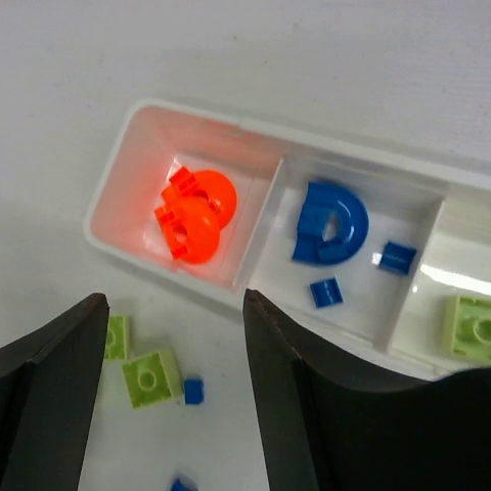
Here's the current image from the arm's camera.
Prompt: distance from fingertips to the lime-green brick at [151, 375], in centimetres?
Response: 13.4

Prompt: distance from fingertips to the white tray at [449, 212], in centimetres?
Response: 16.1

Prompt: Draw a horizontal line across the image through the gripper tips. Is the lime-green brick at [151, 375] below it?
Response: yes

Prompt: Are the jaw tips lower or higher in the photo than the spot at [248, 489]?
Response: higher

